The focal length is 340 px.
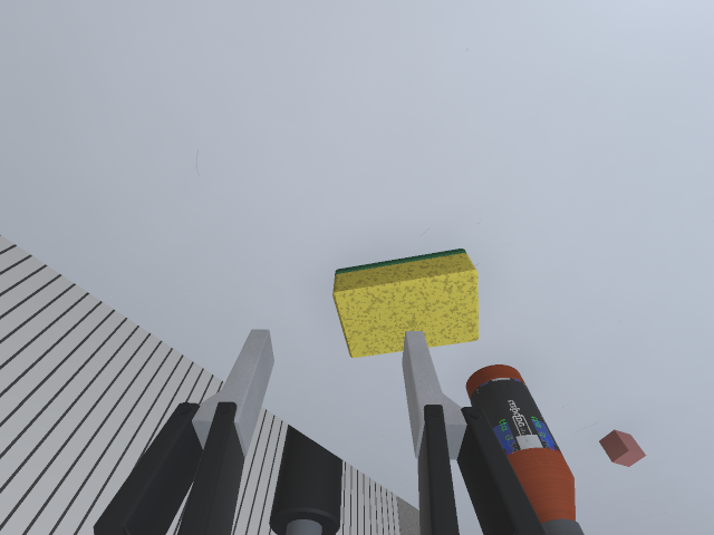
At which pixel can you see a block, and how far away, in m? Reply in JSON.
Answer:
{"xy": [621, 448], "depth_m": 0.340}

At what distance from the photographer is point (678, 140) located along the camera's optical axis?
0.205m

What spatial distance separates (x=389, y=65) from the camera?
185mm

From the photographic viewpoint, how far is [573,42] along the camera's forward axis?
180mm

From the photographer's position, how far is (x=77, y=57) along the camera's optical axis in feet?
0.602

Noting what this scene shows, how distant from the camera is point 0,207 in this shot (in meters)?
0.228

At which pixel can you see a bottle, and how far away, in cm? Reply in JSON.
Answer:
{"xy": [527, 445], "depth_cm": 24.0}

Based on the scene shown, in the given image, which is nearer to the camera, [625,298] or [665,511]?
[625,298]

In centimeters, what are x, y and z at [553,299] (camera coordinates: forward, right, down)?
(26.6, 15.5, 2.5)

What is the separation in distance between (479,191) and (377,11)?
11.7 centimetres

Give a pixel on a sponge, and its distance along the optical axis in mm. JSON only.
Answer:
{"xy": [407, 302], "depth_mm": 228}

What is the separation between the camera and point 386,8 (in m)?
0.172

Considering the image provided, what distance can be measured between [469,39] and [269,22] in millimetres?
105

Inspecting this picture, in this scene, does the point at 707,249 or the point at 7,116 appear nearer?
the point at 7,116

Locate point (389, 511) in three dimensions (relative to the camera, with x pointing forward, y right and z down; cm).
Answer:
(88.8, 8.6, 64.0)

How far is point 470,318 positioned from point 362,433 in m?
0.199

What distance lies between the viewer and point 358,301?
0.227 metres

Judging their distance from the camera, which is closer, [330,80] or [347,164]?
[330,80]

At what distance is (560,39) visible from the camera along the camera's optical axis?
0.179 meters

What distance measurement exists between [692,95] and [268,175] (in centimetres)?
25.1
